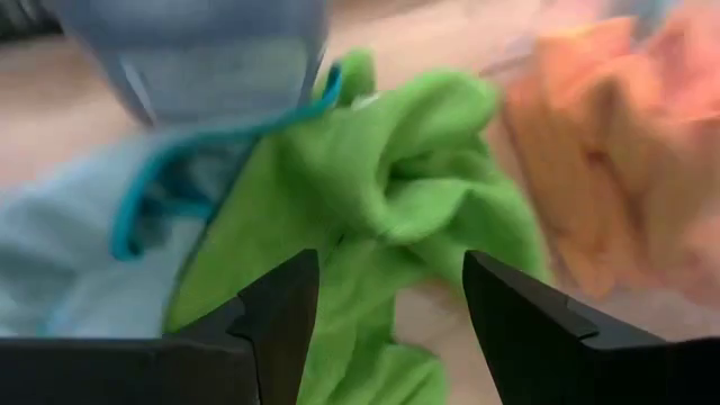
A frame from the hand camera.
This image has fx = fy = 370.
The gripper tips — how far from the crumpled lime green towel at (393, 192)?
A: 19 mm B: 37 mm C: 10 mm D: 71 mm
D
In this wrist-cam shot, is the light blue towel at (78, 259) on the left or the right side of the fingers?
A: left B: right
A
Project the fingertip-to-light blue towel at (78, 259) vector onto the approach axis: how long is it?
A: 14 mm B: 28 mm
B
